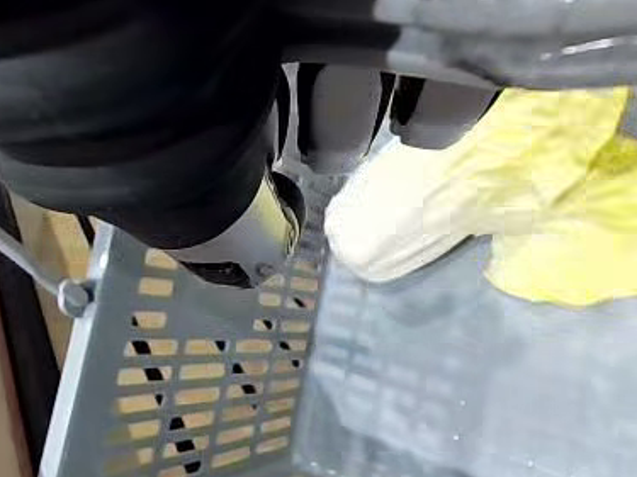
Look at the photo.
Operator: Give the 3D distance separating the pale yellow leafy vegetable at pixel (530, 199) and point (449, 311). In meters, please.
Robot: 0.090
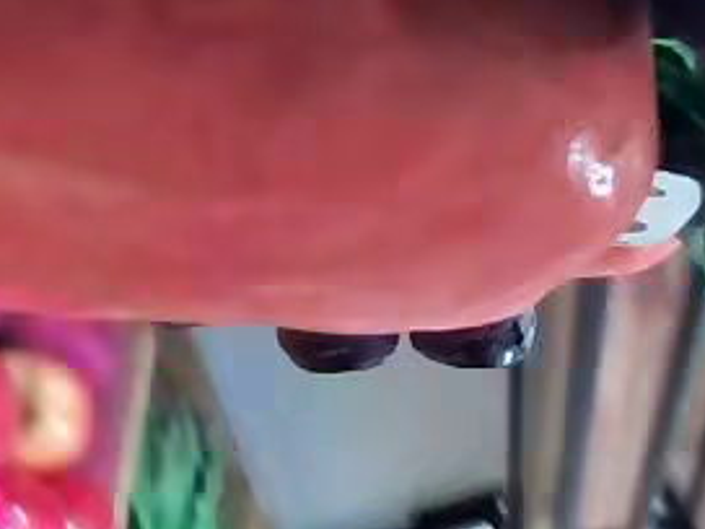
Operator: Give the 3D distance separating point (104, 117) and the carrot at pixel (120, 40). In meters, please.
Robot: 0.009
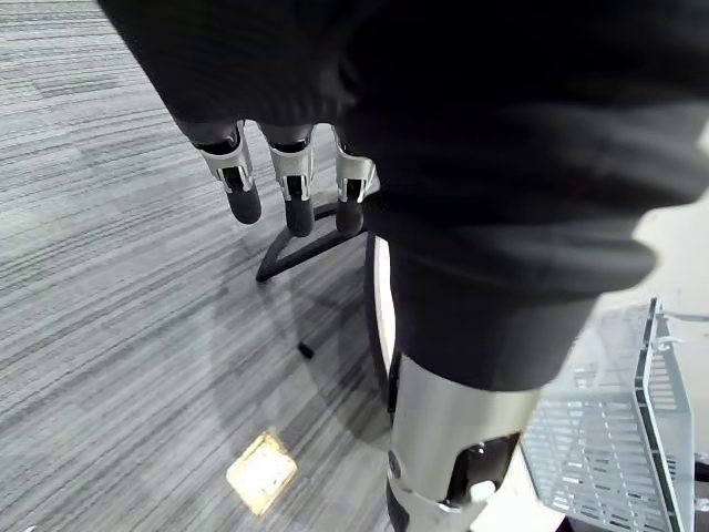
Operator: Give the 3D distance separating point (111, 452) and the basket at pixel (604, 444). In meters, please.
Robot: 0.757
